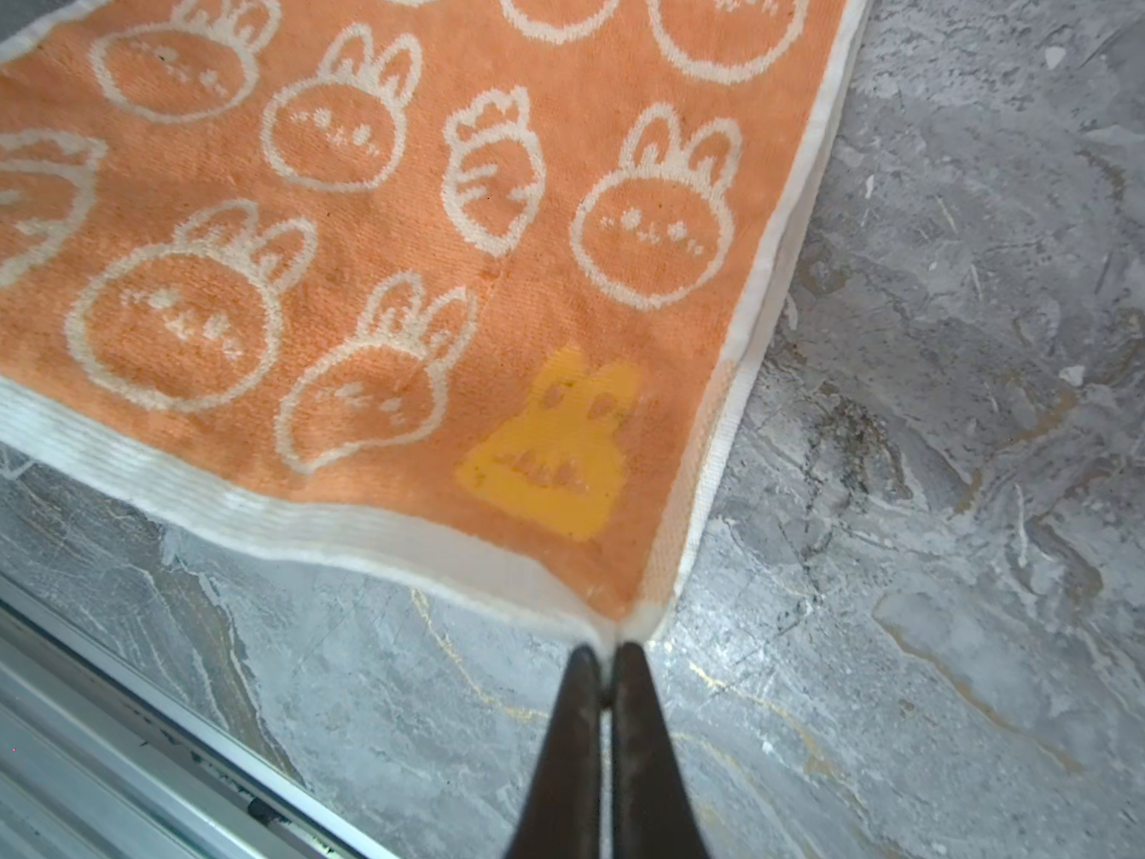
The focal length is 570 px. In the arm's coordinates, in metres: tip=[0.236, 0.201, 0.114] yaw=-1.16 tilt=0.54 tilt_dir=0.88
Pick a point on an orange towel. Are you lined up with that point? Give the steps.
Orange towel: pixel (336, 241)
Going straight down, the gripper lands at: (598, 678)
Error right in the picture ≈ -0.103 m
Error up in the picture ≈ 0.084 m
Picture right, in the arm's axes = (cos(yaw), sin(yaw)) = (cos(-1.16), sin(-1.16)) = (0.399, -0.917)
Picture up, in the arm's axes = (-sin(yaw), cos(yaw)) = (0.917, 0.399)
Move = error right · picture right + error up · picture up = -0.103 · (0.399, -0.917) + 0.084 · (0.917, 0.399) = (0.036, 0.128) m
New position = tip + move = (0.236, 0.201) + (0.036, 0.128) = (0.272, 0.329) m
Distance to move = √(0.036² + 0.128²) = 0.133 m
Lined up (within 0.02 m)? 0.133 ≥ 0.02, so no
